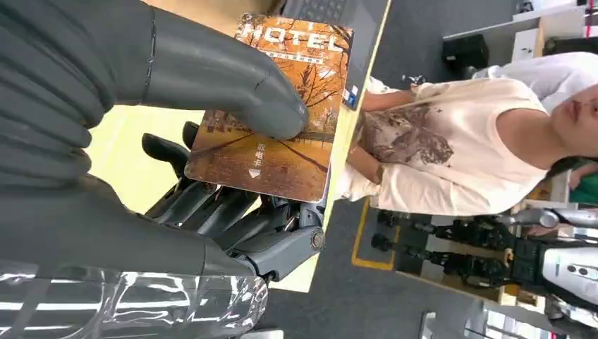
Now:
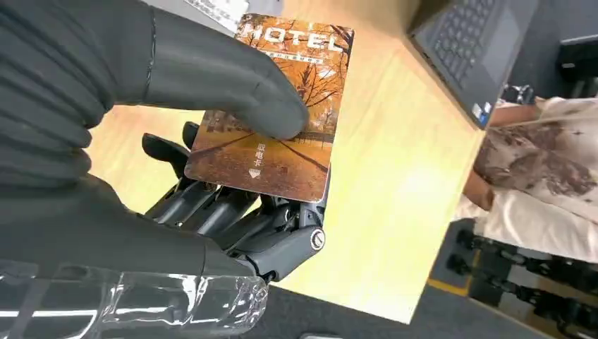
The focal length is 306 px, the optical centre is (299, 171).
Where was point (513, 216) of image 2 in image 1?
[398, 186]
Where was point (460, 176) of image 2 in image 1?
[340, 153]
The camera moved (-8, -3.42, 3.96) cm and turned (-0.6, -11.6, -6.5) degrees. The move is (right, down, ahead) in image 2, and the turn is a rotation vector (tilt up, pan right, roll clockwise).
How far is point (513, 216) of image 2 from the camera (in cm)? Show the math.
Same point in image 1: (398, 186)
Lens distortion: small
Corrected for the turn = (398, 186) rotated by (0.6, 11.6, 6.5) degrees = (470, 200)
Shift in x = 470 − 513 = -43 px
Pixels from centre = 470 − 299 = 171 px
Depth = (focal length × move right − pixels from centre × move ahead) ÷ shift = (306 × (-8) − 171 × 3.96) ÷ (-43) = (-2448 − 677.16) ÷ (-43) = -3125.16 ÷ (-43) = 72.7 cm
